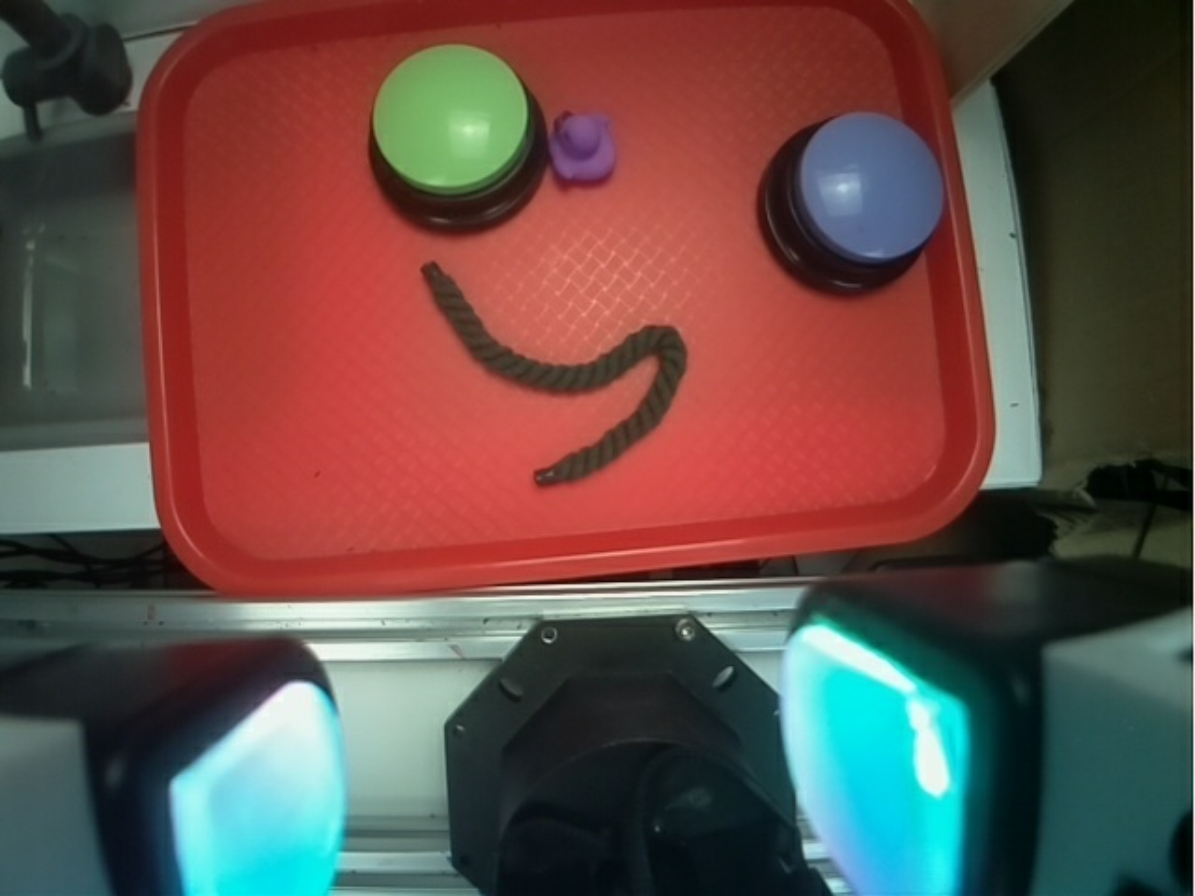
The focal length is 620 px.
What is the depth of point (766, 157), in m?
0.31
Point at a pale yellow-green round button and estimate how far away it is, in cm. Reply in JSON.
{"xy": [452, 124], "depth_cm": 26.6}
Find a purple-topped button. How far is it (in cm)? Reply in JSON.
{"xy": [863, 185], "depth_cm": 27.2}
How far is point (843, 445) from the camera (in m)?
0.30
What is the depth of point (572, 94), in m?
0.31
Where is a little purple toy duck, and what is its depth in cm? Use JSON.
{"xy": [585, 146], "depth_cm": 28.0}
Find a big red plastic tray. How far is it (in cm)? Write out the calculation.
Pixel: (260, 467)
Opposite edges: (142, 306), (974, 268)
Apparent span = sqrt((974 - 142)^2 + (306 - 268)^2) = 833 px
Actual span: about 40.9 cm
Distance from the camera = focal length * actual span / apparent span = 620 * 40.9 / 833 = 30.4 cm
